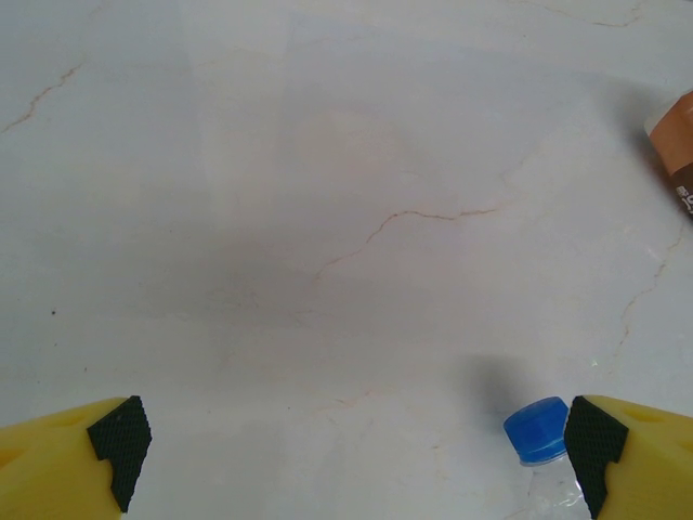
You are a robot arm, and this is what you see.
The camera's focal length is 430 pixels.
From the camera's view, a person staring at the blue cap near (535, 427) hears 'look at the brown bottle near (669, 127)'. Which way do they turn, right or left? right
To pass between the blue cap near (535, 427) and the brown bottle near (669, 127) without going around either, which side of the blue cap near (535, 427) should the fingers skim past, right or left? right
With a dark bar growing down from the image's top, would the brown bottle near (669, 127) stay uncovered longer than the blue cap near (535, 427)? no
If someone wrongly assumed the brown bottle near (669, 127) and the blue cap near (535, 427) were equally far from the camera, would they underestimate or overestimate how big the blue cap near (535, 427) is compared with the brown bottle near (669, 127)? overestimate
If a function returns true when its first argument is nearer the camera, does `check(the brown bottle near (669, 127), the blue cap near (535, 427))` return true? no
